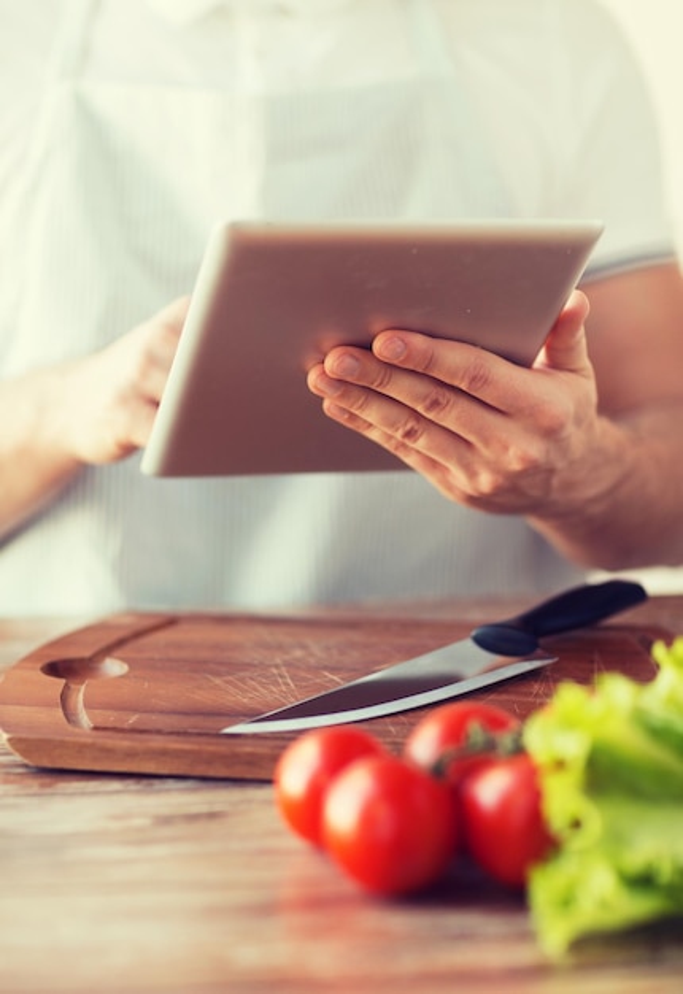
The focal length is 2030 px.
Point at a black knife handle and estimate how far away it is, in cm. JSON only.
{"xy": [559, 616], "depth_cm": 121.6}
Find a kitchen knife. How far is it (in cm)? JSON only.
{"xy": [455, 662], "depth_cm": 113.8}
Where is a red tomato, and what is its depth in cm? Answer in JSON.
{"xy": [389, 824], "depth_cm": 84.4}
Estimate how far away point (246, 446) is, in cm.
121.6
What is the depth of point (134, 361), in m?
1.234
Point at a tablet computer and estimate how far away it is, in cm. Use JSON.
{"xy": [329, 307], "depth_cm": 107.0}
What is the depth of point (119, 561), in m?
1.457
